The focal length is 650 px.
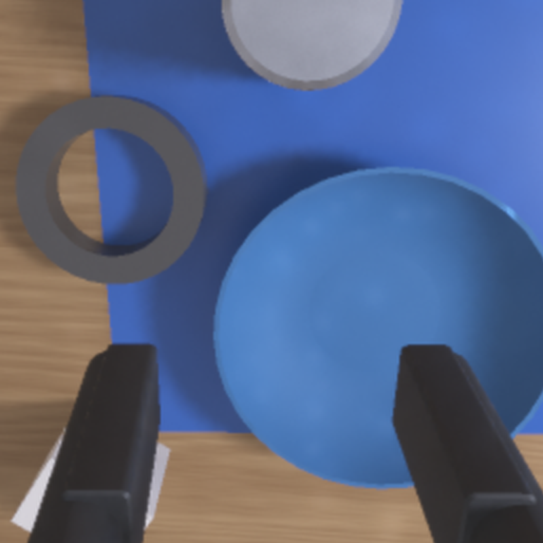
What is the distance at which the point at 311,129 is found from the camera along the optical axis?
1.256 feet

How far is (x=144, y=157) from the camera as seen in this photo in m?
0.386

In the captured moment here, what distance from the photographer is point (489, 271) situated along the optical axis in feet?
1.297

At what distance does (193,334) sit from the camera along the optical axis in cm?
42.2

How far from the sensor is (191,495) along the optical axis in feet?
1.505

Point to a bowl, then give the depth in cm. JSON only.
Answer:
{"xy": [372, 296], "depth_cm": 41.1}

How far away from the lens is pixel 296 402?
0.418 meters
